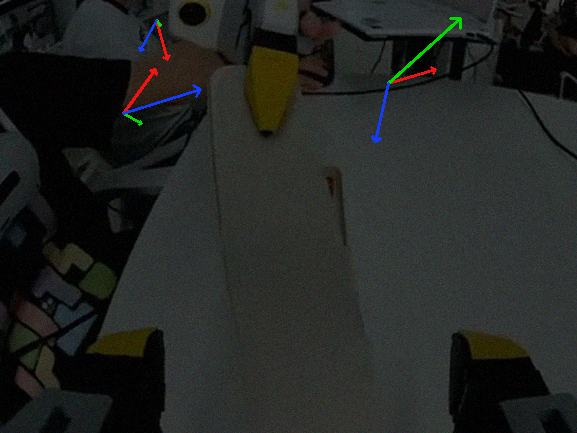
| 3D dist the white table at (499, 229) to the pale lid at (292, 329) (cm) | 24.0 |
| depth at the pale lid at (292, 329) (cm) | 11.7 |
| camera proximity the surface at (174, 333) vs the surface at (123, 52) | surface at (174, 333) |
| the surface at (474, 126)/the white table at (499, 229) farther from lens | surface at (474, 126) |
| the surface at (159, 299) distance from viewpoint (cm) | 23.4 |
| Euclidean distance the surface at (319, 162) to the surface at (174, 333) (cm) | 17.2 |
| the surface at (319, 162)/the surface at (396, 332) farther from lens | surface at (396, 332) |
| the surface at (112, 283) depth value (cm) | 27.7 |
